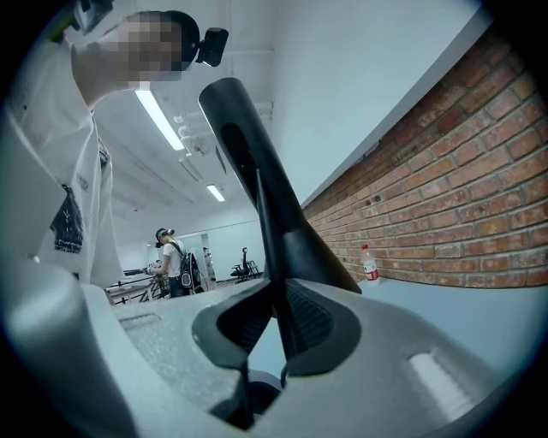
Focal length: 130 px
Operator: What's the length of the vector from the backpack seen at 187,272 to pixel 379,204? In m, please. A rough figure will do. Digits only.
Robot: 1.9
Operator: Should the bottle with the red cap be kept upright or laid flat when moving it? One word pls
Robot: Upright
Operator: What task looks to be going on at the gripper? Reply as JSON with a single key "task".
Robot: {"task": "gripping or reaching for a black tube-shaped object"}
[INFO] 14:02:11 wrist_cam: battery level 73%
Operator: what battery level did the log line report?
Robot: The log reported a battery level of 73%.
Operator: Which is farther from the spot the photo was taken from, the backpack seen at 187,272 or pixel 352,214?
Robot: backpack seen at 187,272
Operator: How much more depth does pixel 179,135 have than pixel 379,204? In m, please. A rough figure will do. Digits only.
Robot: 0.9
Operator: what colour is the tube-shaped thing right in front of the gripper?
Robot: It's black.
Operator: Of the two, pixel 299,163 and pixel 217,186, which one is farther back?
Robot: pixel 217,186
